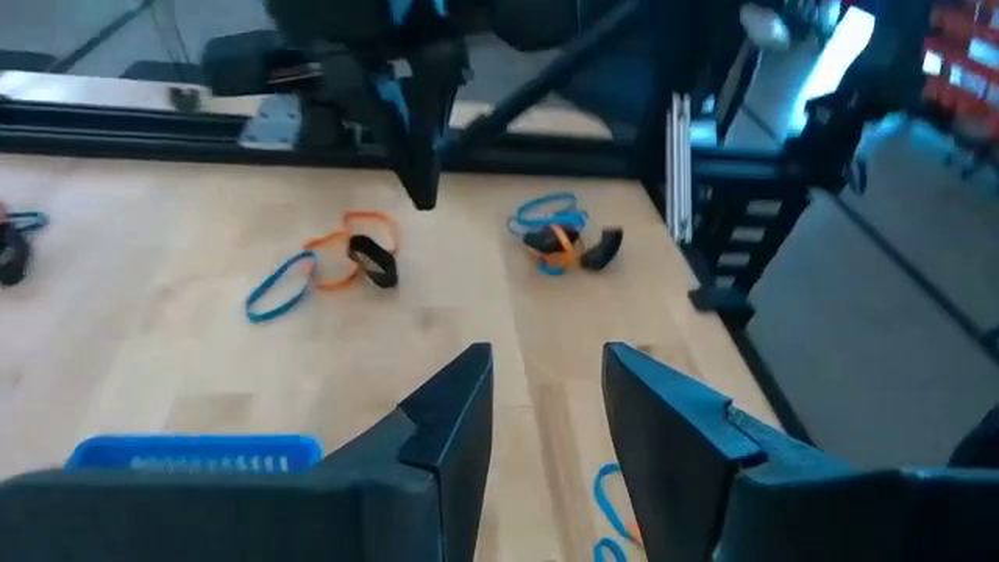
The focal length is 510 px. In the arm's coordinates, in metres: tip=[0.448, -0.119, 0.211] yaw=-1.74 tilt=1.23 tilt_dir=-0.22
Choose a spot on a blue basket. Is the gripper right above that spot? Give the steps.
Blue basket: pixel (150, 453)
Where the gripper would land: below the picture
Error right in the picture ≈ -0.165 m
Error up in the picture ≈ 0.064 m
Picture right, in the arm's axes = (cos(yaw), sin(yaw)) = (cos(-1.74), sin(-1.74)) = (-0.168, -0.986)
Picture up, in the arm's axes = (-sin(yaw), cos(yaw)) = (0.986, -0.168)
Move = error right × picture right + error up × picture up = -0.165 × (-0.168, -0.986) + 0.064 × (0.986, -0.168) = (0.091, 0.152) m
Target = tip + move = (0.448, -0.119) + (0.091, 0.152) = (0.539, 0.033) m
Length of the move = √(0.091² + 0.152²) = 0.177 m
Lined up (within 0.02 m)? 0.177 ≥ 0.02, so no
